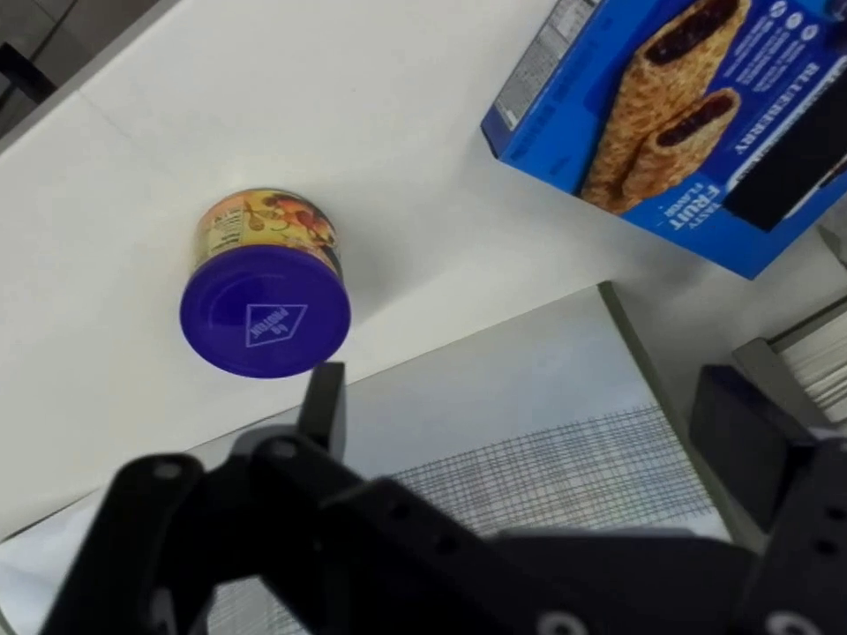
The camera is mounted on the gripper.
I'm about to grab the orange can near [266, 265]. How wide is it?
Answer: ~7.9 cm
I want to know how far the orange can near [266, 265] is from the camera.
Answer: ~31.7 cm
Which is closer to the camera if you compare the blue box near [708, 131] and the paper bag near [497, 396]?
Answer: The blue box
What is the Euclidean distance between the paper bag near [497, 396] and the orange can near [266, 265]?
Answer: ~16.9 cm
